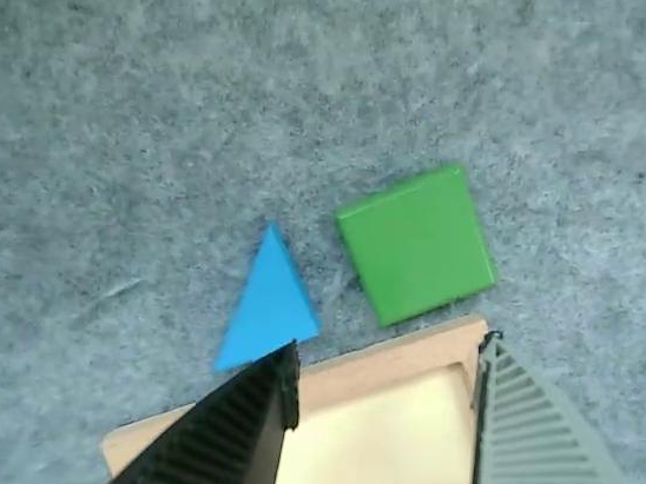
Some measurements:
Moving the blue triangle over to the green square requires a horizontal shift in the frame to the right.
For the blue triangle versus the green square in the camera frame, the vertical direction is down.
